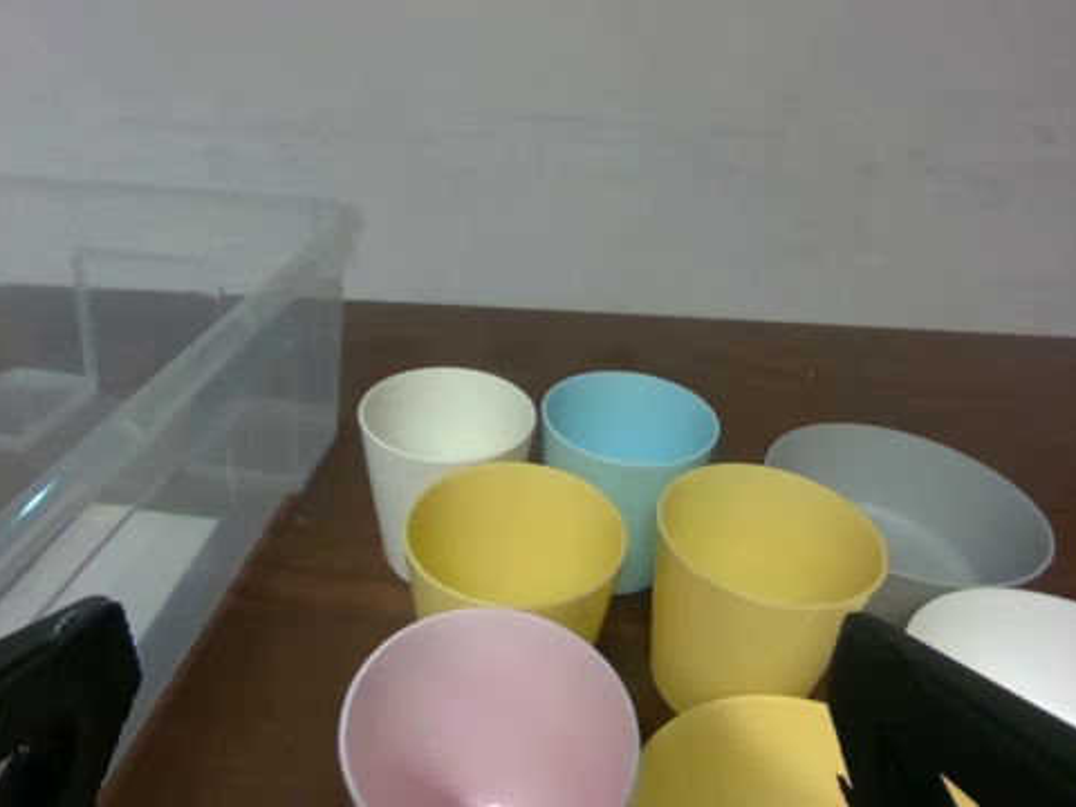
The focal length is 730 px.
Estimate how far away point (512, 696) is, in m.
0.224
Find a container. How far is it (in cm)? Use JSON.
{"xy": [52, 339], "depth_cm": 46.4}
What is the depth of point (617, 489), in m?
0.290
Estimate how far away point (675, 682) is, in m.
0.270
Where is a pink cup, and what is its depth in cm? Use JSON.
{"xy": [489, 718], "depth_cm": 23.0}
